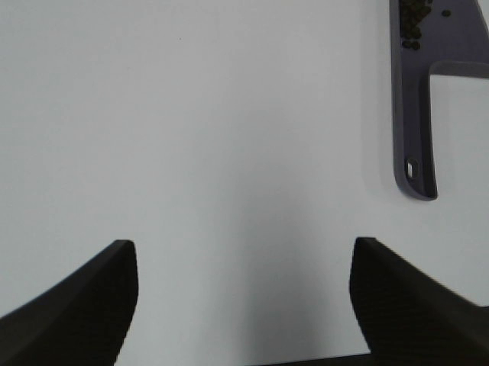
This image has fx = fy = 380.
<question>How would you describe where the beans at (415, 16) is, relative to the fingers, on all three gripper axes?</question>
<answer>18.2 centimeters to the right; 7.8 centimeters up; 31.7 centimeters forward.</answer>
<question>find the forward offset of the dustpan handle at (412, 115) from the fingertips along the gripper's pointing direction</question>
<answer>25.3 centimeters.</answer>
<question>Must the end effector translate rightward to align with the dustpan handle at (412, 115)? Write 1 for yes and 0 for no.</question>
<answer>1</answer>
